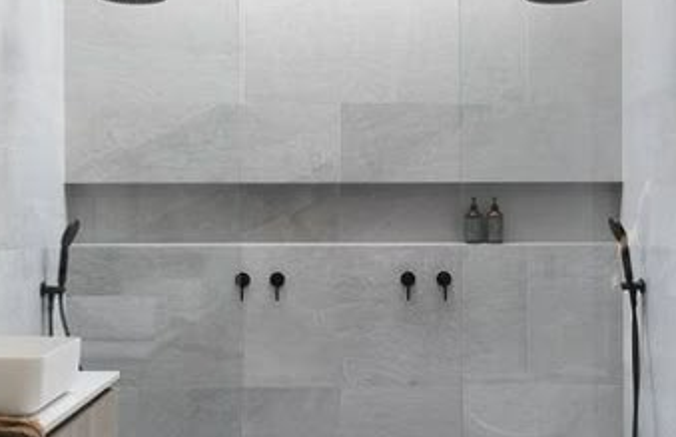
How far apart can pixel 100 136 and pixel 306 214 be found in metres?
0.68

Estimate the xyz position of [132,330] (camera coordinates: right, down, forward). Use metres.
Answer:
(-0.65, 0.35, 3.36)

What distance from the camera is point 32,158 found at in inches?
133

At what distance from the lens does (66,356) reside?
109 inches

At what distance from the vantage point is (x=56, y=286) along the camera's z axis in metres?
3.35

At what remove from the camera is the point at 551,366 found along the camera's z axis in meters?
3.33

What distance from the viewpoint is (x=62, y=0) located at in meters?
3.36

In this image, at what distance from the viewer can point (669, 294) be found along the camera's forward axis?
3.37m

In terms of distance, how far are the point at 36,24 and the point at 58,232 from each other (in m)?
0.66

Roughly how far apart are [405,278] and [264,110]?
70 centimetres

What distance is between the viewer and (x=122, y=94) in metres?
3.32

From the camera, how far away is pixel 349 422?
3.36 metres

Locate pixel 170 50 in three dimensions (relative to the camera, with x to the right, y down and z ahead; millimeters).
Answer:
(-525, -524, 3352)

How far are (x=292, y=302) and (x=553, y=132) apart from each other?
3.19 ft

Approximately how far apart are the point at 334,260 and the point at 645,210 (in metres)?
0.98

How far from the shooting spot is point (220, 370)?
3368 mm

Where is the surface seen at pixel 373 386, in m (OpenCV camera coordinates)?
(0.11, 0.53, 3.36)

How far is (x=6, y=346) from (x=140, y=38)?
1033 millimetres
